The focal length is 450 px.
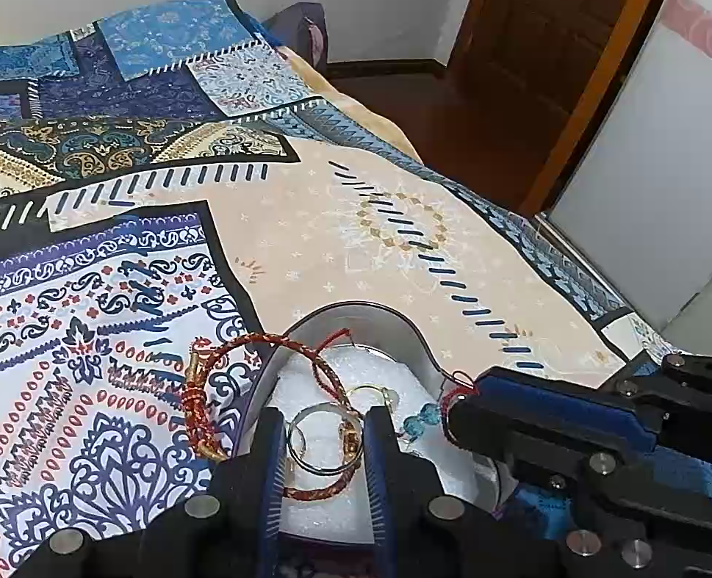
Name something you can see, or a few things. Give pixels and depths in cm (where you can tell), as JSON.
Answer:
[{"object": "braided red bracelet", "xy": [246, 346]}, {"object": "silver bangle", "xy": [316, 445]}, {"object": "heart-shaped jewelry box", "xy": [404, 329], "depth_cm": 17.4}, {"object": "bedspread", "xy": [48, 364], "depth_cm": 15.1}]

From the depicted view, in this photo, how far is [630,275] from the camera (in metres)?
1.057

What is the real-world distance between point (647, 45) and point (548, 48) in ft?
2.700

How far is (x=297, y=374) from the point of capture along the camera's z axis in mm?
164

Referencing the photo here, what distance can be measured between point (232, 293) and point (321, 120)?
33.1 cm

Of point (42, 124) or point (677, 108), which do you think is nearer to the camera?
point (42, 124)

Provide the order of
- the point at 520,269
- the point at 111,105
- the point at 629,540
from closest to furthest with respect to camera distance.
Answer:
the point at 629,540 → the point at 520,269 → the point at 111,105

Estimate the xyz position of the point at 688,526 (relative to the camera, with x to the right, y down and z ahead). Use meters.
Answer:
(0.071, 0.048, 0.066)

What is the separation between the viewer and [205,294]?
0.204m

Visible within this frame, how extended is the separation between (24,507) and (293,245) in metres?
0.177

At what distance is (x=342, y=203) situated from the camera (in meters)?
0.267

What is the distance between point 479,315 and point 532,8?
72.61 inches

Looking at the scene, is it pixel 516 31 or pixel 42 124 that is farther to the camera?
pixel 516 31

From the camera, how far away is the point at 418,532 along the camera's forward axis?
7.4 cm

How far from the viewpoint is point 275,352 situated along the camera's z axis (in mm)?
158

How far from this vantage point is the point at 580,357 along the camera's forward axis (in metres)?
0.213

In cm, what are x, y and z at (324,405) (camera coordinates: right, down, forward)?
(-1.1, 4.1, 15.8)

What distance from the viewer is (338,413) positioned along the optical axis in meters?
0.156
